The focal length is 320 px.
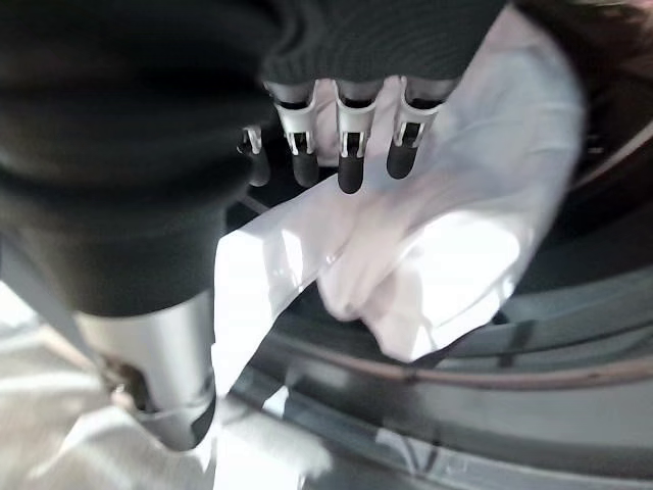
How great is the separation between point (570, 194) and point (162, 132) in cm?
17.3

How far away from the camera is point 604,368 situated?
12.8 cm

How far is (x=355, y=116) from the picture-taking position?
13.5cm

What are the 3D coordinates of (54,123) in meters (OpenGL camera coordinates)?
(-0.033, 0.018, -0.042)

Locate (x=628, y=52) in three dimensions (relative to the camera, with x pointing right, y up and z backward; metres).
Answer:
(0.137, 0.089, -0.135)

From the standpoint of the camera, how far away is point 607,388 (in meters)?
0.129

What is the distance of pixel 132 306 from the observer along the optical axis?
64 mm

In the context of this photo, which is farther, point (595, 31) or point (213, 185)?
point (595, 31)

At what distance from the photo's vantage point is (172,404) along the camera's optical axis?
0.264 ft

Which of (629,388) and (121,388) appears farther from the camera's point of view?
(629,388)

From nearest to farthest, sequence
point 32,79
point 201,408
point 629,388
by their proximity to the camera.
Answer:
point 32,79 < point 201,408 < point 629,388

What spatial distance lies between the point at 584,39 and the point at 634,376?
0.147 metres

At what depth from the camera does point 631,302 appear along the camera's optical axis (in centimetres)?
12.0

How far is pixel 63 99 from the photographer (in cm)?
4.1

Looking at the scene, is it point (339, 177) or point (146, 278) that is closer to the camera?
point (146, 278)

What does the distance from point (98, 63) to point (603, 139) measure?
189 mm

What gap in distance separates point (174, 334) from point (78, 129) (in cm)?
4.4

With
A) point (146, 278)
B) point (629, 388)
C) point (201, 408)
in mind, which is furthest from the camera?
point (629, 388)

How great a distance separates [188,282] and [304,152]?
106mm

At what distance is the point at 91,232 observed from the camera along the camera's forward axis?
0.168 feet

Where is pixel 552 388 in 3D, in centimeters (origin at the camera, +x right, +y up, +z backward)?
(10.8, -5.7, -14.3)

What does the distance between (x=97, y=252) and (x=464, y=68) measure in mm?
82

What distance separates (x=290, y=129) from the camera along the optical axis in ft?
0.452
